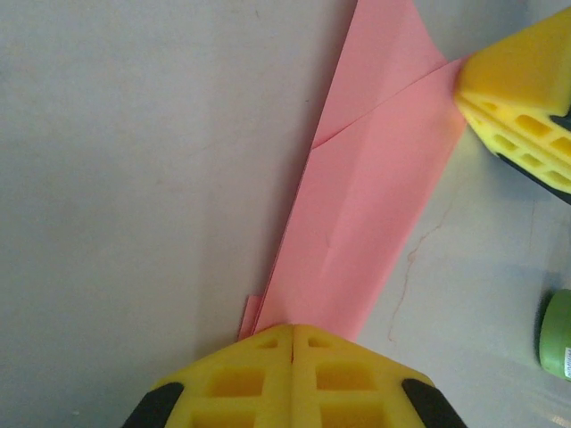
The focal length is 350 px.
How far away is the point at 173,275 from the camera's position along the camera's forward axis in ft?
0.250

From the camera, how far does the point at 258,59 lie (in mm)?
86

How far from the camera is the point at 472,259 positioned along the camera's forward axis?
0.149m

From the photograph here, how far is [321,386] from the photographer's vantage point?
0.072 m

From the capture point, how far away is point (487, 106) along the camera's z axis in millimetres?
122

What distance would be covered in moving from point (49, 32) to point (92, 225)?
0.035m

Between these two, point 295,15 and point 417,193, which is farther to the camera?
point 417,193

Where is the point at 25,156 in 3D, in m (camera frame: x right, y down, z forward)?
(-0.045, -0.010, 0.061)

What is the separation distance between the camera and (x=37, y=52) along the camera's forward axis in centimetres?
6.1

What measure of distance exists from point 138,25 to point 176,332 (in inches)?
2.55

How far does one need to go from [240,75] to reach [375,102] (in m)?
0.046

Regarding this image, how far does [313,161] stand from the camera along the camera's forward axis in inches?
3.78

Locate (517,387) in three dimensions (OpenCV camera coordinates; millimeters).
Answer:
(121, 91, 182)

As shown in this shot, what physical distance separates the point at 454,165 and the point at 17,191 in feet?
0.450

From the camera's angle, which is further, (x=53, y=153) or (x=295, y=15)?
(x=295, y=15)

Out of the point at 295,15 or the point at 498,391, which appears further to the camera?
the point at 498,391

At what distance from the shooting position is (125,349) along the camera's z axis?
0.234 ft

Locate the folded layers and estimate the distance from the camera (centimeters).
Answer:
(366, 213), 10.9 centimeters
